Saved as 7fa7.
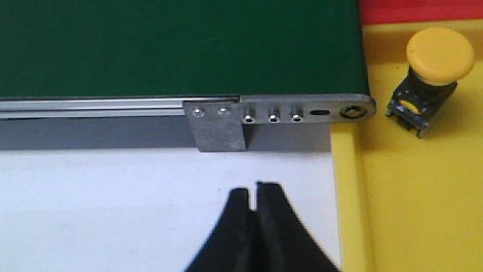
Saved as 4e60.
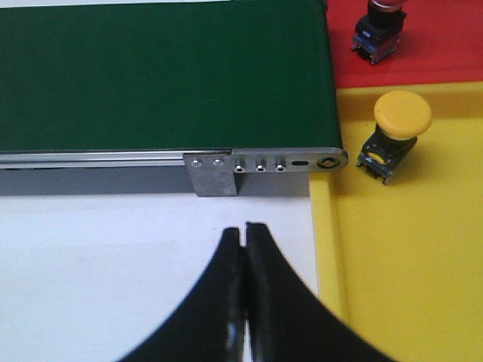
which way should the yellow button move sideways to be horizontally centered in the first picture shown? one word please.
left
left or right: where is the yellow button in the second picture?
right
